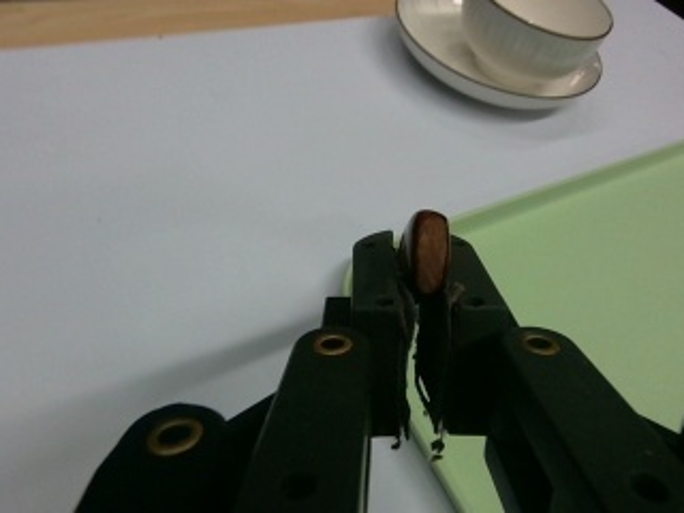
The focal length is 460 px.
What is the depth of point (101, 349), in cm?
20.0
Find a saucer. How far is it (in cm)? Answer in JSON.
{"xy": [546, 90], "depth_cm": 36.0}
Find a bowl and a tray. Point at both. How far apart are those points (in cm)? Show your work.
Bowl: pixel (533, 37), depth ≈ 31.9 cm
Tray: pixel (653, 257), depth ≈ 30.4 cm
Offset across the image ≈ 17.0 cm
Depth offset = 31.9 - 30.4 = 1.5 cm
Distance = √(offset across the image² + depth offset²) = √(17.0² + 1.5²) = 17.1 cm
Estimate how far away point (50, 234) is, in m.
0.23
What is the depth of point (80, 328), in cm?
20.4
